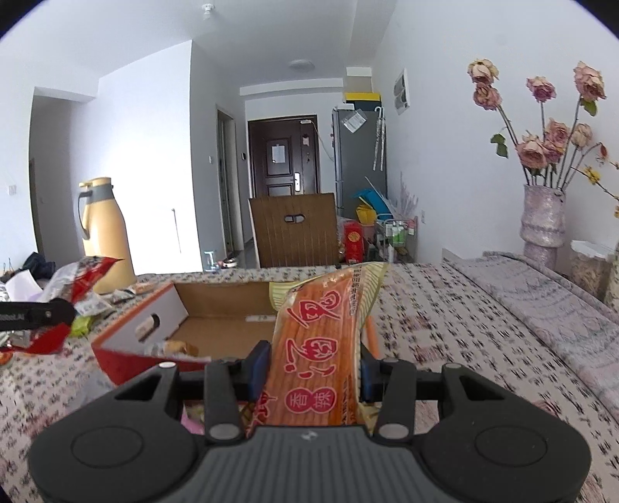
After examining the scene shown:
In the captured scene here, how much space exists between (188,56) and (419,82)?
226.2cm

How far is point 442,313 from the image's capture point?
455mm

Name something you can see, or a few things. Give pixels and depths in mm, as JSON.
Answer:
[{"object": "orange snack pack", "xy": [322, 348], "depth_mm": 128}]

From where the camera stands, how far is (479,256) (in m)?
1.11

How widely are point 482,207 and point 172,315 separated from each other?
119.1 cm

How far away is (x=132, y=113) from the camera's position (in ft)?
7.38

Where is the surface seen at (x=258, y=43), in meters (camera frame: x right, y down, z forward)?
(-0.582, -2.624, 2.360)

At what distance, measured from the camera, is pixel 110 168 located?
244.4 centimetres

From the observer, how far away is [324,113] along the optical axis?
4.12 meters

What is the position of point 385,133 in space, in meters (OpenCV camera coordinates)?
(0.793, -1.552, 2.702)

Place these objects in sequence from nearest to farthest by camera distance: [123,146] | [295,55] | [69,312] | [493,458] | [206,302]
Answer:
[493,458]
[69,312]
[206,302]
[123,146]
[295,55]

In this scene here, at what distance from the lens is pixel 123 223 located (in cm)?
64.5

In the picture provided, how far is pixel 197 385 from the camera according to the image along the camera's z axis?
85 mm

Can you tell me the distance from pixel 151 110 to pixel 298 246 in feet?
8.04

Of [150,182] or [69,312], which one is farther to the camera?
[150,182]

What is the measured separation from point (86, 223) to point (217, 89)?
333.3 cm

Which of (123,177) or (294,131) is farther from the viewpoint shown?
(294,131)

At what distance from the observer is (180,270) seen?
2.80 metres
